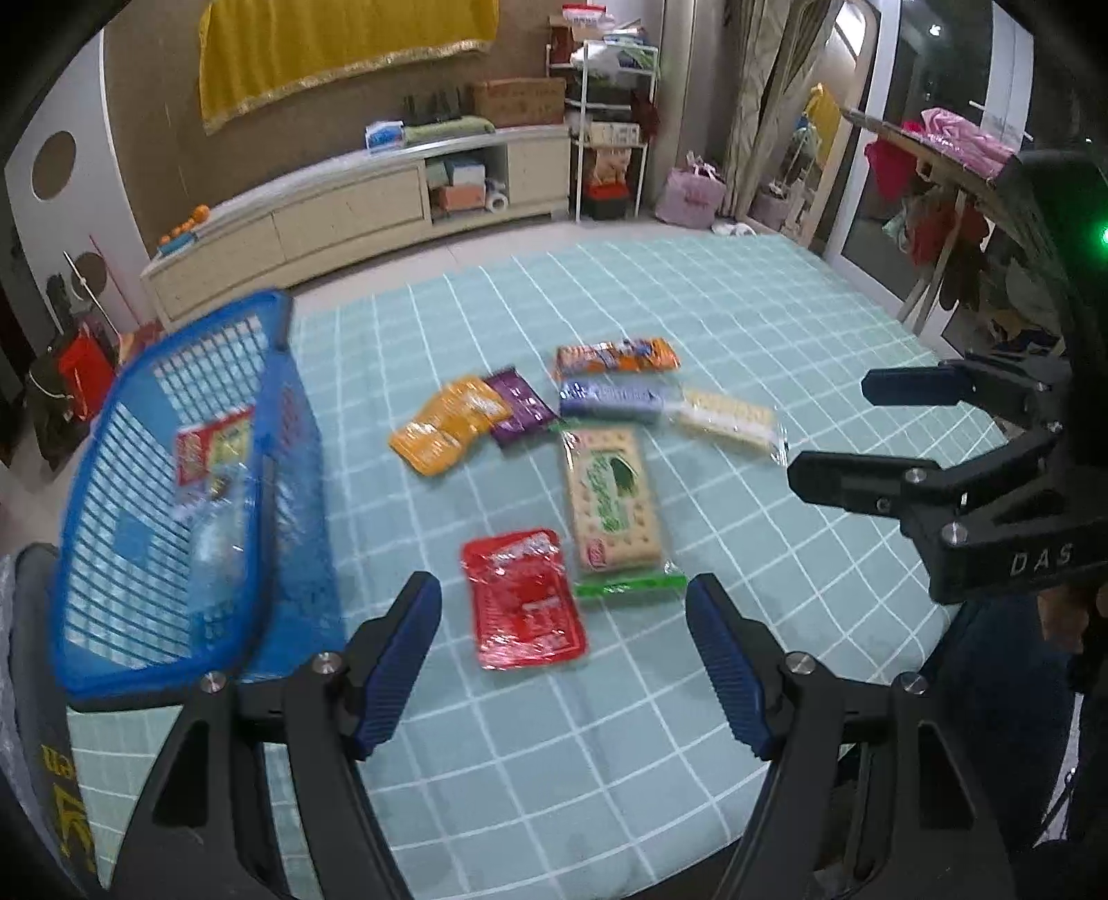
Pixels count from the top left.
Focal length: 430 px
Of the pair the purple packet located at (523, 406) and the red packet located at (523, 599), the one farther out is the purple packet.
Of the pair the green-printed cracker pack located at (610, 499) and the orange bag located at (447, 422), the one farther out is the orange bag.
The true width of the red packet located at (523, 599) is 5.7 centimetres.
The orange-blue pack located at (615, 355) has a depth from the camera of 34.4 centimetres.
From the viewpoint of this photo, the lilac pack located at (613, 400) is 31.9 centimetres away.
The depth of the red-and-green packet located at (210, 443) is 24.6 centimetres.
